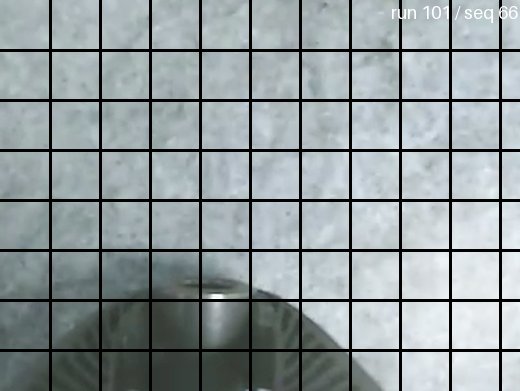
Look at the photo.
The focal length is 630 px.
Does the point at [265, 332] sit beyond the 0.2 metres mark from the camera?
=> no
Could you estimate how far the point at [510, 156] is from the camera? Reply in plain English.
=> In this image, the depth of the point at [510, 156] is roughly 0.141 metres.
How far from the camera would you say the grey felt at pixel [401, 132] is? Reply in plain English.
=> The distance between the camera and the grey felt at pixel [401, 132] comes out to 0.141 metres.
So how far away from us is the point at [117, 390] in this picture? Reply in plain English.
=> In camera coordinates, the point at [117, 390] has a depth of 0.097 metres.
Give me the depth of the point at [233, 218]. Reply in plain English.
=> The point at [233, 218] lies at roughly 0.136 metres from the camera.
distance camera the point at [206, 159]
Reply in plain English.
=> The point at [206, 159] is at a depth of 0.138 metres.
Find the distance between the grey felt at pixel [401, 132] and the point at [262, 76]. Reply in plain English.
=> In the real scene, the grey felt at pixel [401, 132] and the point at [262, 76] are separated by 0.033 metres, point to point.
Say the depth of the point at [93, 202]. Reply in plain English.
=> Looking through the camera, the point at [93, 202] is about 0.136 metres away.
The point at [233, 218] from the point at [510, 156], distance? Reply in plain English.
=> The direct distance between the point at [233, 218] and the point at [510, 156] works out to 0.062 metres.
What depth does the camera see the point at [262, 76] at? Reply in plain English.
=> The distance between the lens and the point at [262, 76] is 0.142 metres.
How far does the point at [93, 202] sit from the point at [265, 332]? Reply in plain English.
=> Taking depth into account, the point at [265, 332] and the point at [93, 202] are 0.050 metres apart.
